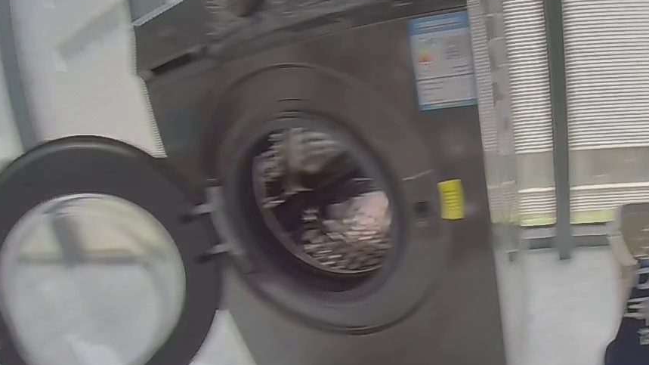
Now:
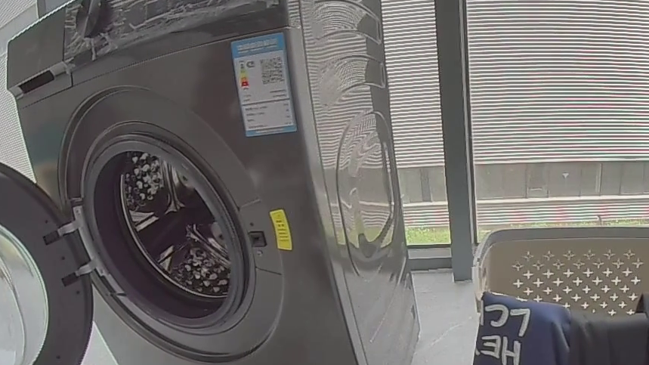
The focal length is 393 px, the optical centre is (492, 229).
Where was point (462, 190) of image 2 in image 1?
[562, 172]
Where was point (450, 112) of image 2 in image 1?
[554, 96]
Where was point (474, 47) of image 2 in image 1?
[570, 32]
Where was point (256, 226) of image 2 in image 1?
[421, 197]
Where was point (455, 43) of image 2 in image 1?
[558, 28]
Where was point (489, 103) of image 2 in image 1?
[585, 86]
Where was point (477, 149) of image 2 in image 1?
[574, 131]
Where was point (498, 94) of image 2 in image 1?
[593, 77]
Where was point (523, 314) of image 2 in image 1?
out of view
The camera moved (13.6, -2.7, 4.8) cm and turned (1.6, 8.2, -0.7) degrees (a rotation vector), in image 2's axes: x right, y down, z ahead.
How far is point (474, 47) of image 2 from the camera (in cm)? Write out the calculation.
Match in image 1: (570, 32)
Lens distortion: too large to triangulate
Depth ≈ 110.8 cm
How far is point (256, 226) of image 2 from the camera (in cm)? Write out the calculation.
Match in image 1: (421, 197)
Lens distortion: too large to triangulate
Depth ≈ 46.8 cm
